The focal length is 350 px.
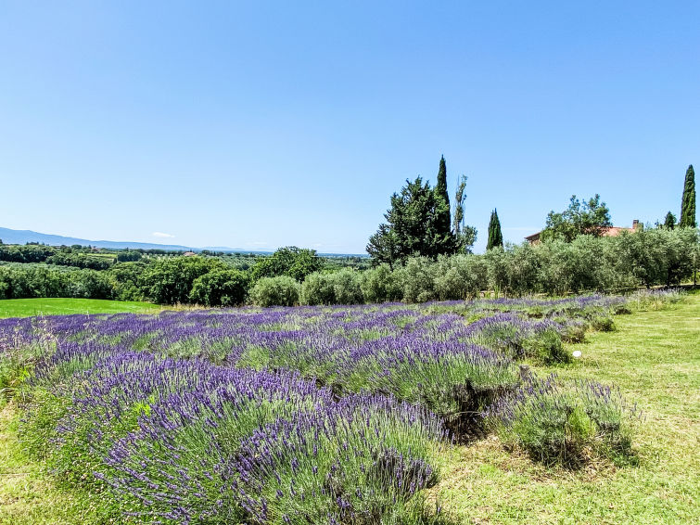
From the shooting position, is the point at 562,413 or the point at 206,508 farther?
the point at 562,413

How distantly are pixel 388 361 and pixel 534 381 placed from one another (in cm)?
153

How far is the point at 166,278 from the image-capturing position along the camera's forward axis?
114 ft

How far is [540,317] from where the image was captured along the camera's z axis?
941 centimetres

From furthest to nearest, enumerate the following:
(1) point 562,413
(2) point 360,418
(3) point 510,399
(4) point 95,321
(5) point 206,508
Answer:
(4) point 95,321 > (3) point 510,399 > (1) point 562,413 > (2) point 360,418 > (5) point 206,508

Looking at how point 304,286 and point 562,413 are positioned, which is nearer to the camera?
point 562,413

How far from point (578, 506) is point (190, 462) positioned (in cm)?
237

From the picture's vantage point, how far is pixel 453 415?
3160 millimetres

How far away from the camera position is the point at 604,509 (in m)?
2.16

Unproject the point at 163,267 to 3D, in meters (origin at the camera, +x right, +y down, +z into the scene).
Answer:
(-19.11, 0.52, 35.84)

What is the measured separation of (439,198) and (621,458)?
2663cm

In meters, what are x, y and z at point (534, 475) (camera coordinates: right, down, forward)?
(1.36, 1.57, 2.58)

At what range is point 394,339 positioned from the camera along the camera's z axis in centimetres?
502

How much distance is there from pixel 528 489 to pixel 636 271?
2128 cm

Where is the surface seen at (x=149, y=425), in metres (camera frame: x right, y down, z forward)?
(-1.33, 1.08, 2.32)

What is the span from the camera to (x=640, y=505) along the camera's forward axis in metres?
2.18

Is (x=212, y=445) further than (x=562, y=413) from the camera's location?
No

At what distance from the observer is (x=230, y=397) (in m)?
2.56

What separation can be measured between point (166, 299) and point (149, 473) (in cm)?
3705

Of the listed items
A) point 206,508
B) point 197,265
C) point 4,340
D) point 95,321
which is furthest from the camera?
point 197,265

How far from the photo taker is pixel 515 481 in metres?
2.52

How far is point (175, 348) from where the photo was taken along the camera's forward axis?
5363 millimetres

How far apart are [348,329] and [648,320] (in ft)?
29.1
